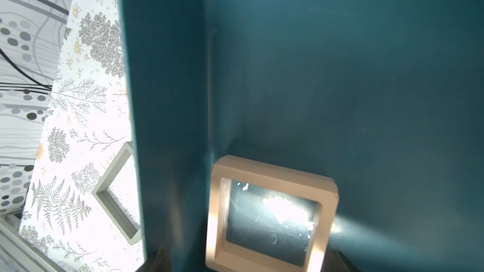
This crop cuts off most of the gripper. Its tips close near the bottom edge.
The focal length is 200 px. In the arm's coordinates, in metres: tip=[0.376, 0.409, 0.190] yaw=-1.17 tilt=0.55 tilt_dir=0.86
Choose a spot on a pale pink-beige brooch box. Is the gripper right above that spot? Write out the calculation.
Pale pink-beige brooch box: at (269, 232)
Spot straight below the gripper: (261, 232)
Offset right in the image ~ 0.005 m
Offset up in the image ~ 0.000 m
Image right, in the arm's axes = (cos(yaw), sin(yaw)) = (cos(-1.17), sin(-1.17)) = (0.390, -0.921)
Image up, in the arm's axes = (-sin(yaw), cos(yaw)) = (0.921, 0.390)
Move = offset right * image right + offset up * image up = 0.005 * (0.390, -0.921) + 0.000 * (0.921, 0.390) = (0.002, -0.005) m
Target = tip + move = (0.376, 0.409) + (0.002, -0.005) = (0.378, 0.404) m
Length of the move = sqrt(0.002**2 + (-0.005)**2) = 0.005 m
Lined up (within 0.02 m)? 0.005 < 0.02, so yes
